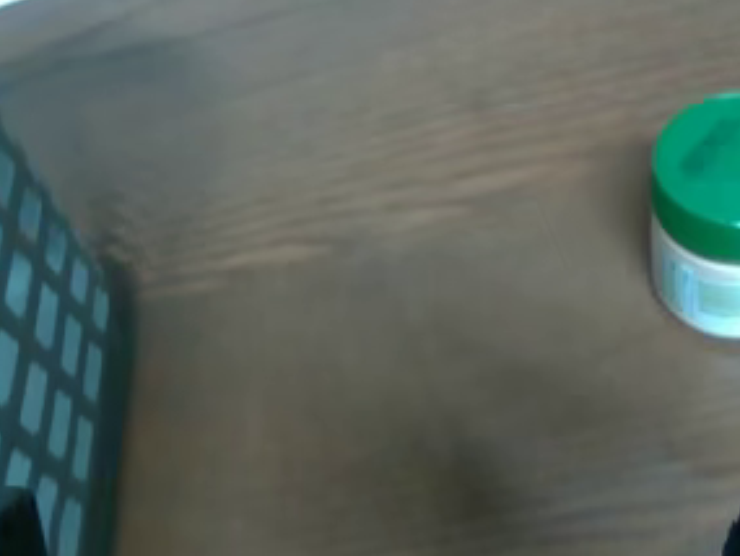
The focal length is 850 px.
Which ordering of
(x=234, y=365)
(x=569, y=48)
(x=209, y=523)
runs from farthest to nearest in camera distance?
(x=569, y=48)
(x=234, y=365)
(x=209, y=523)

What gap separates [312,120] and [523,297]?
0.179 metres

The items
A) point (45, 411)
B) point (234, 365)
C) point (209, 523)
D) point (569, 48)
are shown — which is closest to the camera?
point (45, 411)

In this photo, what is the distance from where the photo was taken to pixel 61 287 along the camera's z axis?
1.166 ft

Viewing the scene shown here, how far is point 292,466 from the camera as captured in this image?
0.378 meters

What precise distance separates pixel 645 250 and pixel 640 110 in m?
0.089

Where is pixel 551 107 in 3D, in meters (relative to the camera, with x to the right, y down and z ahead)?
(0.099, -0.093, 0.454)

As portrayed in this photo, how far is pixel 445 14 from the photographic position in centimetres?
51.9

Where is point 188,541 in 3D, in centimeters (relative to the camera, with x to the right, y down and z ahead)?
(-7.9, 11.4, 37.2)

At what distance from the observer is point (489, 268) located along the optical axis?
0.408 meters

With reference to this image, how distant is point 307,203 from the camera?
46.1 cm

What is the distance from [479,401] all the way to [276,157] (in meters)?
0.198

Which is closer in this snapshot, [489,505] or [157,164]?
[489,505]

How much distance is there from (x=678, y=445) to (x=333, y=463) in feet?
0.474

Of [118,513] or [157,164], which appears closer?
[118,513]

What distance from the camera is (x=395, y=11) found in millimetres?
532

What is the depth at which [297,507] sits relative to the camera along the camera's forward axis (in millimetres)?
367

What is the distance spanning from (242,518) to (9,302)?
0.137 metres

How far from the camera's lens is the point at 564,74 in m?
0.465

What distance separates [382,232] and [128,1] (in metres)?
0.318

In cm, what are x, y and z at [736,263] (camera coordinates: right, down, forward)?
(13.7, -0.6, 31.3)

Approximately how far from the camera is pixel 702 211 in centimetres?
30.2

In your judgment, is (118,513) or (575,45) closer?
(118,513)
